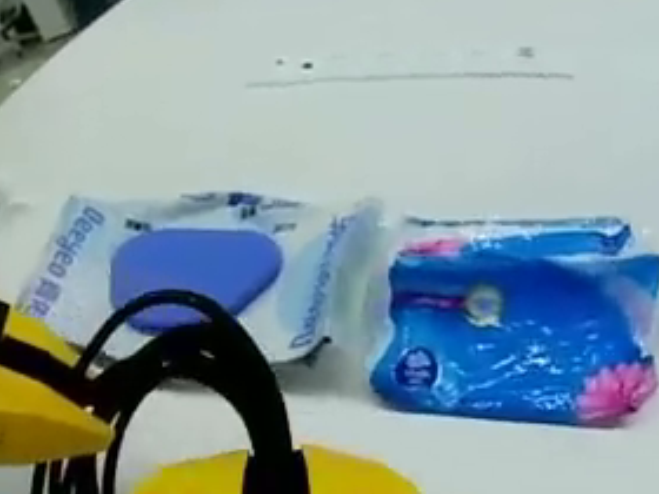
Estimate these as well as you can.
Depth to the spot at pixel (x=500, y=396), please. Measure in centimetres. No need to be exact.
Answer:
20 cm
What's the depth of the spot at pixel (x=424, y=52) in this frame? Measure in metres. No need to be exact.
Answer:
0.41 m
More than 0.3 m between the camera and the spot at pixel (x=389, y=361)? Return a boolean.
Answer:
false
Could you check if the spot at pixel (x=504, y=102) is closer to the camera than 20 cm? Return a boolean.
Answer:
false
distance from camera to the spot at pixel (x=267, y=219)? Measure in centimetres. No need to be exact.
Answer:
30 cm
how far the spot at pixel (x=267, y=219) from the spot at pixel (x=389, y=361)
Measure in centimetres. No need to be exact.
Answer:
13 cm
